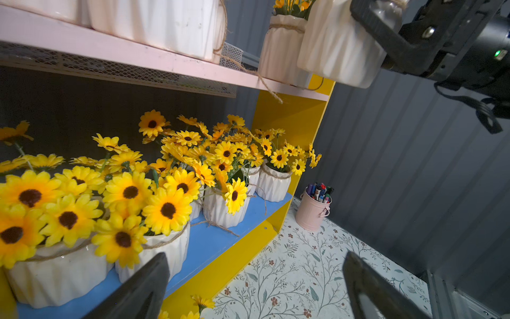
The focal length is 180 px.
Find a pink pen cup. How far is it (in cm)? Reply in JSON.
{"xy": [312, 210], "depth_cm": 60.1}
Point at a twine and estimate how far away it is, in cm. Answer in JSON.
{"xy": [165, 243], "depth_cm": 21.6}
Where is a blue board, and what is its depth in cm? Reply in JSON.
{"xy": [211, 240], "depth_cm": 31.8}
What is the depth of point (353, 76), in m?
0.179
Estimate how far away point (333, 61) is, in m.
0.172
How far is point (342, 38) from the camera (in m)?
0.163
